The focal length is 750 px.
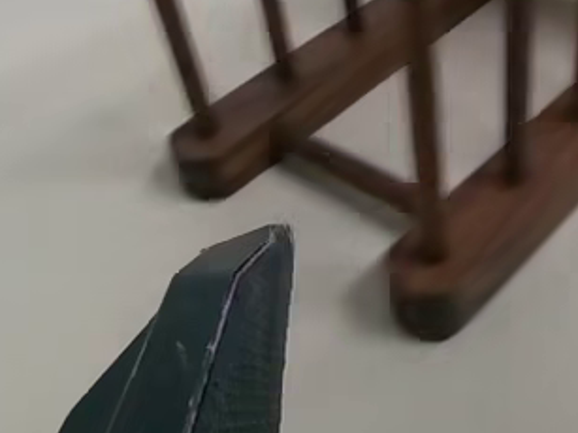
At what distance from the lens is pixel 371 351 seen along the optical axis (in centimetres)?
19.6

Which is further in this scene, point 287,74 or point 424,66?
point 287,74

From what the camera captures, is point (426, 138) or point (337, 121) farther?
point (337, 121)

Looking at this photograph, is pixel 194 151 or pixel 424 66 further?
pixel 194 151

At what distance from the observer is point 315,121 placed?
0.870 feet

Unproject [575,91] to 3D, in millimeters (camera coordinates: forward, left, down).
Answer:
(216, -86, -38)

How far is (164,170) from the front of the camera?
0.880 ft

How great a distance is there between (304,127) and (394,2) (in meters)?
0.08

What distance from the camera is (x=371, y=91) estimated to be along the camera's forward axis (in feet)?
0.93

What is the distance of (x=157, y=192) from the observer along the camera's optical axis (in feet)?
0.85

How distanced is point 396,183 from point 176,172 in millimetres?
82

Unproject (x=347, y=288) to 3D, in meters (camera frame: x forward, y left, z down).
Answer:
(0.213, -0.017, 0.020)

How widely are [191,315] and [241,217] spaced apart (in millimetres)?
167

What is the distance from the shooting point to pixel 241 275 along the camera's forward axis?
8.2cm

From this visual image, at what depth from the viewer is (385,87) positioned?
0.935 ft

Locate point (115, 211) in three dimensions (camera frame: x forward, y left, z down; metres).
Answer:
(0.256, 0.056, -0.002)

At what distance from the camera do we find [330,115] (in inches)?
10.66

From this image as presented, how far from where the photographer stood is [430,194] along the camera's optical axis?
0.18 metres

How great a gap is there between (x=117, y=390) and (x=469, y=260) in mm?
133

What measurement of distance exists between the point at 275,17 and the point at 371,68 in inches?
1.89

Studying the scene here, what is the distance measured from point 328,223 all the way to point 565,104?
85 millimetres
